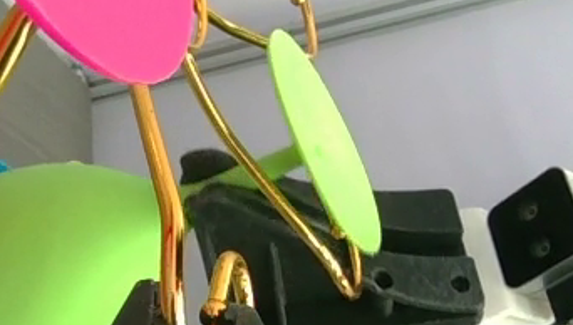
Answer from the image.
Query: What distance separates pixel 29,64 from the camera?
Result: 31.2 in from the camera.
Query: What depth would a depth sensor at the camera report for pixel 374,44?
Result: It's 36.7 in away.
Query: I'd like to know the distance between pixel 29,64 and pixel 121,30.
Result: approx 30.0 in
Query: What's the depth to pixel 423,77?
Result: About 35.5 in.
